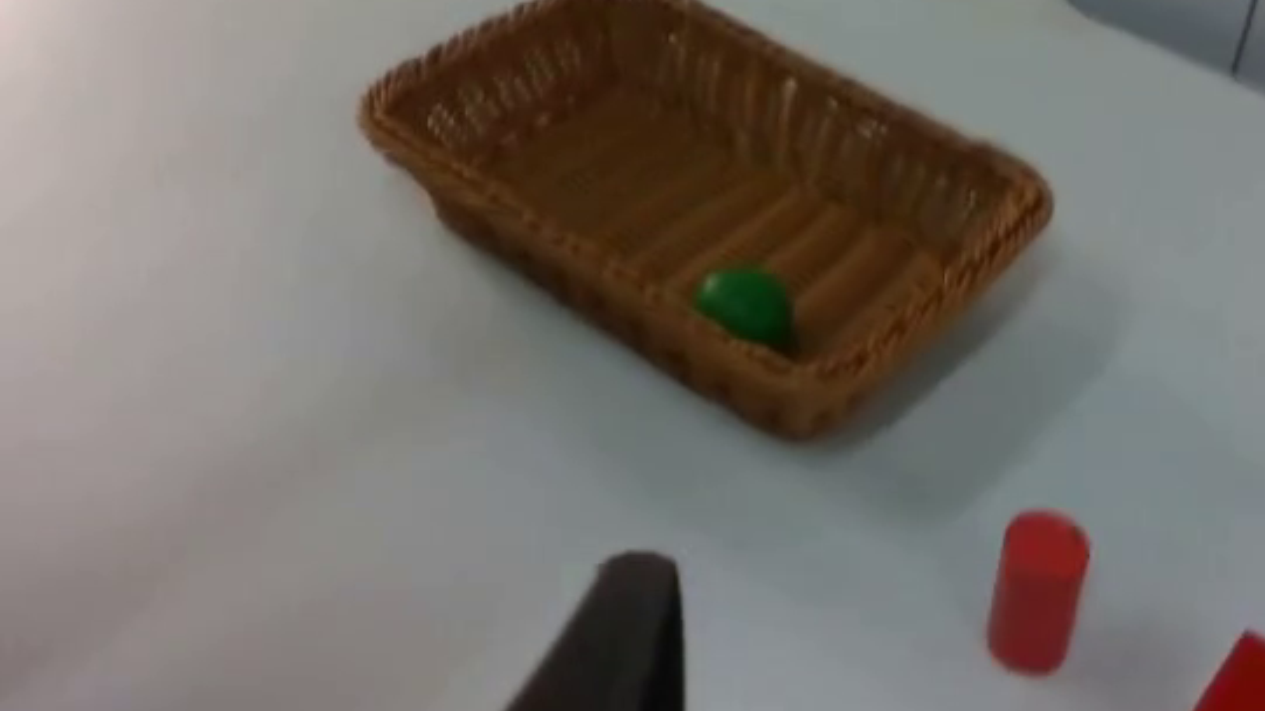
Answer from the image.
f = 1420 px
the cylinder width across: 29 mm
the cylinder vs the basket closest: the cylinder
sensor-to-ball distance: 583 mm
